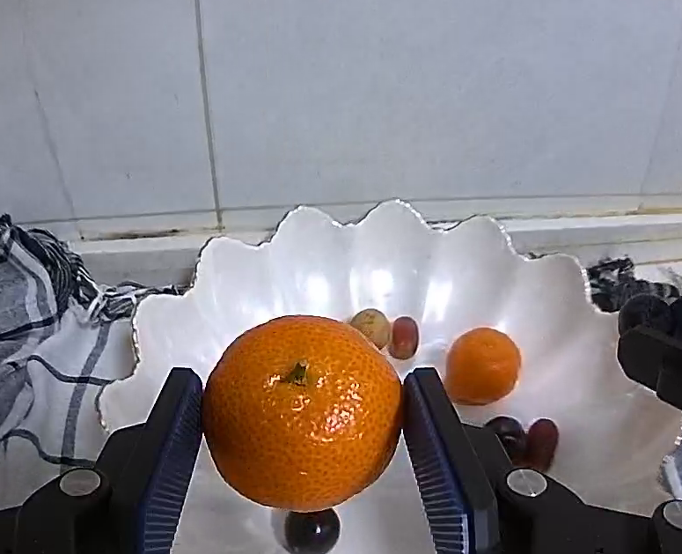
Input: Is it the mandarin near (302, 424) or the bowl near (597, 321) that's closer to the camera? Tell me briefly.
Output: The mandarin.
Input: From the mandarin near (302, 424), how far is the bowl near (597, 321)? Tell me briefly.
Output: 25.6 centimetres or so.
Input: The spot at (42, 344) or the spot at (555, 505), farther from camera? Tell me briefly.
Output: That's the spot at (42, 344).
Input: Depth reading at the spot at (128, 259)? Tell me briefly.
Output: About 36.5 centimetres from the camera.
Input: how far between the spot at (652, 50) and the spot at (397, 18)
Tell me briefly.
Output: It's about 19.9 centimetres.
